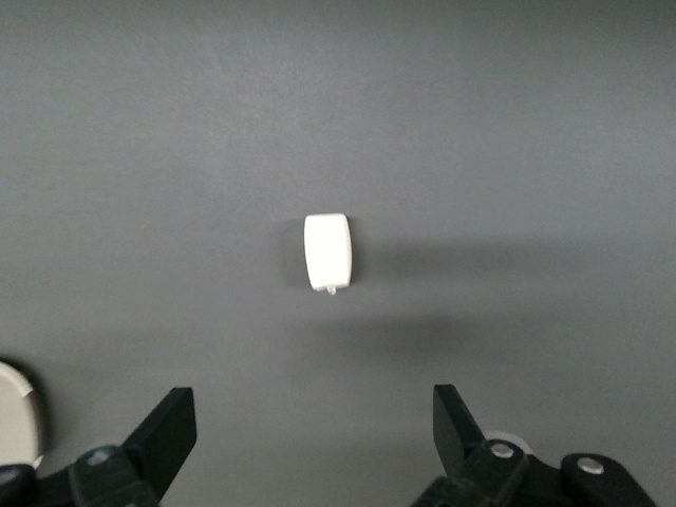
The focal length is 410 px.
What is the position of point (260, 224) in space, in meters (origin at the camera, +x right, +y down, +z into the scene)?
(-0.073, -0.030, 0.371)

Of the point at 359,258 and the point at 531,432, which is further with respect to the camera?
the point at 531,432

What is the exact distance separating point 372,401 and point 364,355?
0.050m

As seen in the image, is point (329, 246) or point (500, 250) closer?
point (329, 246)

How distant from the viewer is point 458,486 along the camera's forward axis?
8.6 cm

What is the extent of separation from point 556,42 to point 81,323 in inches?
19.49

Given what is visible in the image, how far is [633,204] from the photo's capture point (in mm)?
363

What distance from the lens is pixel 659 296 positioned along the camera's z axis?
380mm

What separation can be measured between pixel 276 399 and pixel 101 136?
29.1 cm

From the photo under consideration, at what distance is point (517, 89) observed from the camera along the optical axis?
0.345 m

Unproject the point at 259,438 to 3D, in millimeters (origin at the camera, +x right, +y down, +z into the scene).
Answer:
(-83, 184, 414)

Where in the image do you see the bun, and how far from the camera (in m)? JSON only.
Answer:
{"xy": [329, 252], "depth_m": 0.339}

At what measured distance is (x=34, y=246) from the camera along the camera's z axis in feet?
1.235

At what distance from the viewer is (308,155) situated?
358 mm

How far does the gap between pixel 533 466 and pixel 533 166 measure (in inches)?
12.20

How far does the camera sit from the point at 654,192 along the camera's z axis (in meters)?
0.361

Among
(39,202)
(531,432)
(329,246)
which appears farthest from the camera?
(531,432)

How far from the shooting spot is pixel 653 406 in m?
0.402
